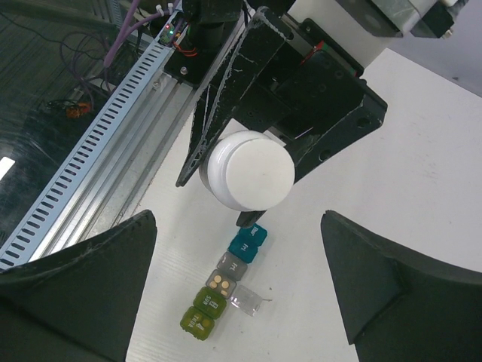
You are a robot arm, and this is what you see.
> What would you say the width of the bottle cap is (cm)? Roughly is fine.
5 cm.
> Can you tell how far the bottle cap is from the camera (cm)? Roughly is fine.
15 cm.
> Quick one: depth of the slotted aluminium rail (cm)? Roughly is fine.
45 cm.
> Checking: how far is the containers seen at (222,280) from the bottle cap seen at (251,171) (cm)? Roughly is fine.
29 cm.
